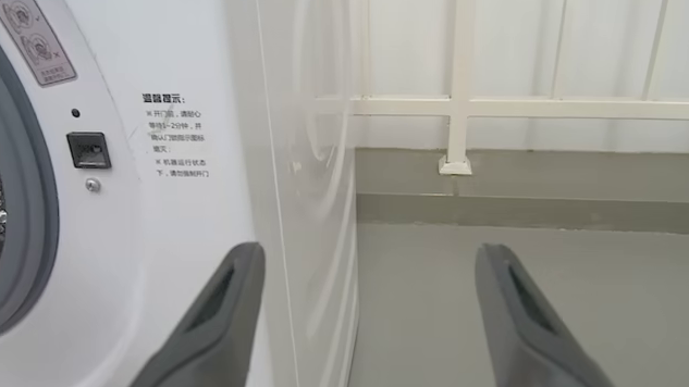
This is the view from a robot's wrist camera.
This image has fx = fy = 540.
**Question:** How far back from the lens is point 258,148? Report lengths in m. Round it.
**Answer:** Approx. 0.31m

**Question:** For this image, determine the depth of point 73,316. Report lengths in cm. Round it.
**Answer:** Approx. 37cm

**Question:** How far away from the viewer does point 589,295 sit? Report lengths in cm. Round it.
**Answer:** Approx. 93cm

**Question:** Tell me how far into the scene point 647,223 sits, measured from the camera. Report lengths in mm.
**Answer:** Approx. 1111mm

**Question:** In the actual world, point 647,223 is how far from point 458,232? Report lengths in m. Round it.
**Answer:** Approx. 0.40m

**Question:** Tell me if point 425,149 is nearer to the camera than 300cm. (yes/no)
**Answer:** Yes

